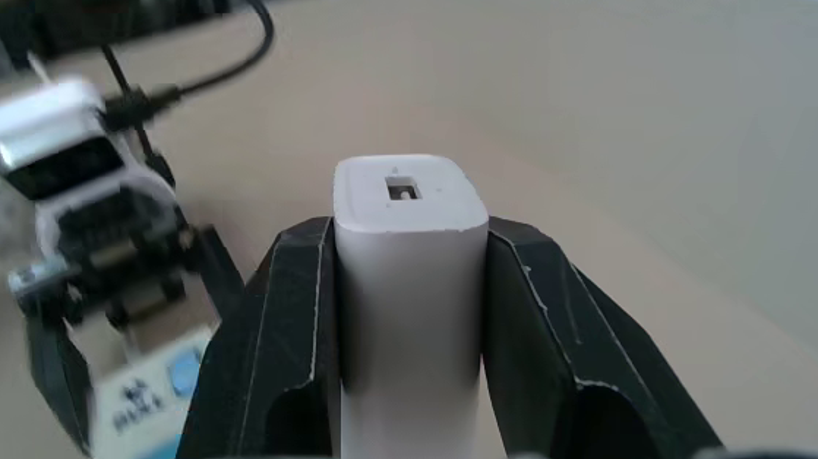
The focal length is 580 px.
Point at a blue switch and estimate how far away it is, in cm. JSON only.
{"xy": [185, 366], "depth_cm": 23.1}
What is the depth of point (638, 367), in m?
0.062
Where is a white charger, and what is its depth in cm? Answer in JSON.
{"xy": [410, 214], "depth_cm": 8.3}
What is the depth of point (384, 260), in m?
0.080
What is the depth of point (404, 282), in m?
0.081
